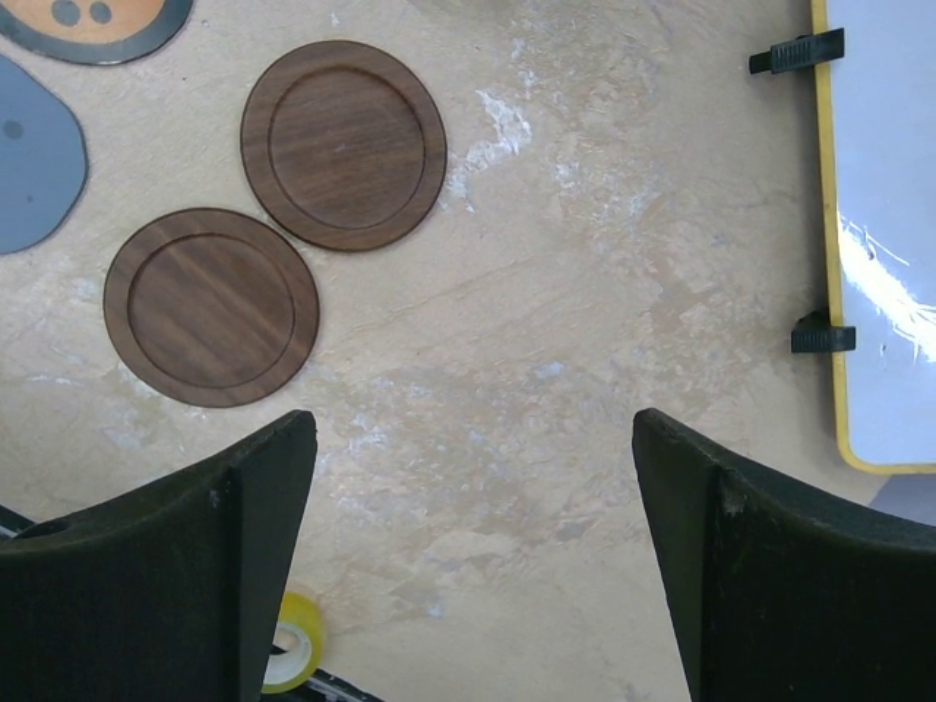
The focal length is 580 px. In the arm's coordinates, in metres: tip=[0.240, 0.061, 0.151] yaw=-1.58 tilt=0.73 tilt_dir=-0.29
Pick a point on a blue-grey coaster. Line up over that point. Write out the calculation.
Blue-grey coaster: pixel (44, 157)
Going straight down, the gripper lands at: (406, 336)
Error right in the image ≈ -0.147 m
Error up in the image ≈ 0.081 m
Image right, in the arm's axes = (cos(yaw), sin(yaw)) = (cos(-1.58), sin(-1.58)) = (-0.009, -1.000)
Image up, in the arm's axes = (-sin(yaw), cos(yaw)) = (1.000, -0.009)
Move = error right × image right + error up × image up = -0.147 × (-0.009, -1.000) + 0.081 × (1.000, -0.009) = (0.082, 0.146) m
Target = tip + move = (0.240, 0.061) + (0.082, 0.146) = (0.322, 0.207) m
Length of the move = √(0.082² + 0.146²) = 0.167 m
Lined up already (within 0.02 m)? 0.167 ≥ 0.02, so no
